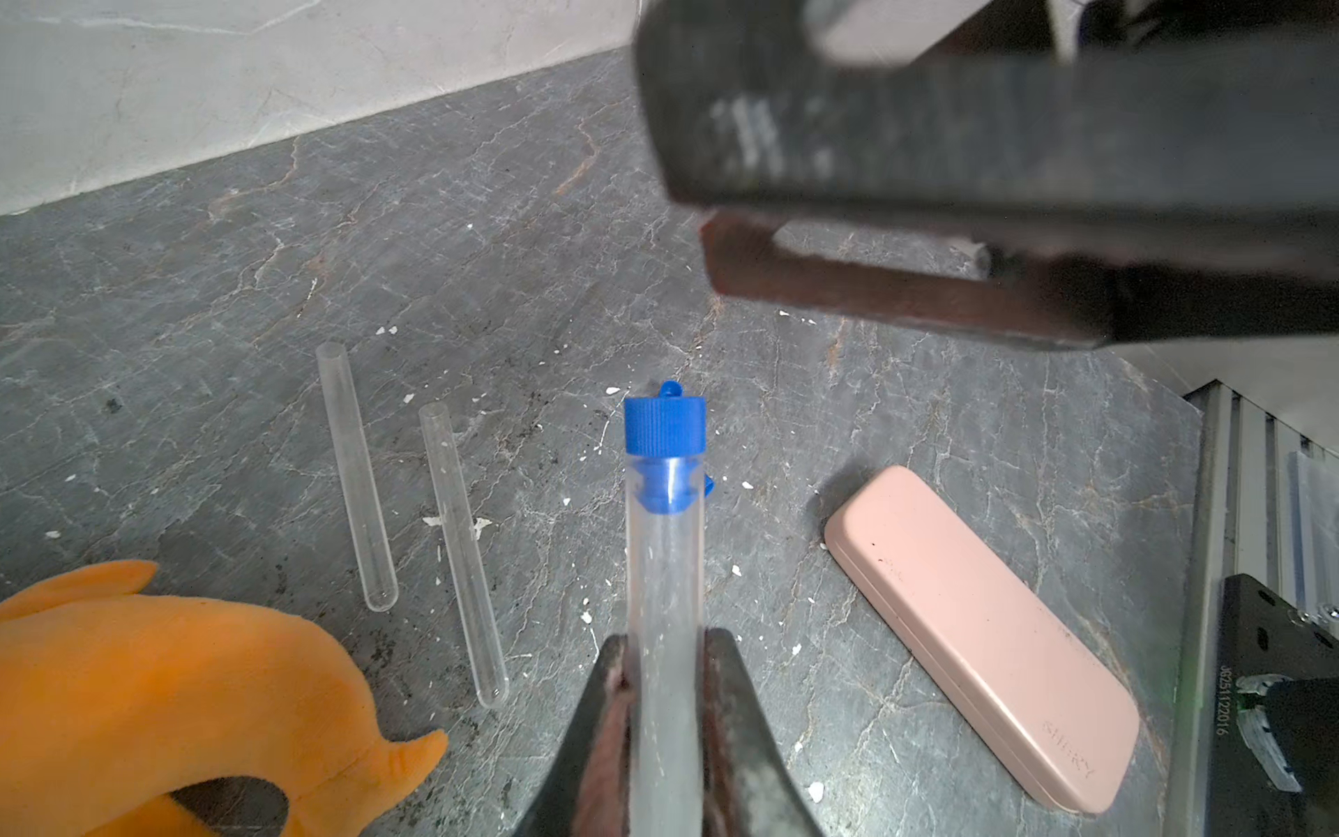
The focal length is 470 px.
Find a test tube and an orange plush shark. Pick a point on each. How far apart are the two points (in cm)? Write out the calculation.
Test tube: pixel (443, 460), depth ≈ 26.6 cm
Orange plush shark: pixel (155, 692), depth ≈ 15.2 cm
Difference across the image ≈ 6.9 cm
Depth difference = 26.6 − 15.2 = 11.4 cm
Straight-line distance = √(difference across the image² + depth difference²) = √(6.9² + 11.4²) = 13.3 cm
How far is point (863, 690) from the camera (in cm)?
24.5
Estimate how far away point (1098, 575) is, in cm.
30.9
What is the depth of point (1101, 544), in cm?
32.3
